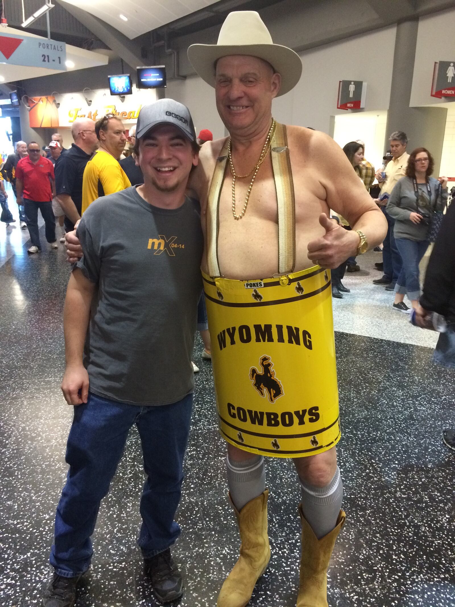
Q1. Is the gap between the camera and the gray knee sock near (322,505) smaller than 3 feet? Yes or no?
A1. No.

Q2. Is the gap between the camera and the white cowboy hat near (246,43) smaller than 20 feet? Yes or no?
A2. Yes.

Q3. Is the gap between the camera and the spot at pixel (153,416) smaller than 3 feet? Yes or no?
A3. No.

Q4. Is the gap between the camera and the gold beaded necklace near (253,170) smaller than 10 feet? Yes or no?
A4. Yes.

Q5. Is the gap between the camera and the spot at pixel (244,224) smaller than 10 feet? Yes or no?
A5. Yes.

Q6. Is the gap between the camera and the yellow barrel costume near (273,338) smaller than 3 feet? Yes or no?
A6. No.

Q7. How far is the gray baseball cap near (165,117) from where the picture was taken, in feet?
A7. 6.2 feet.

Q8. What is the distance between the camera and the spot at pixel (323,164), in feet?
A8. 6.5 feet.

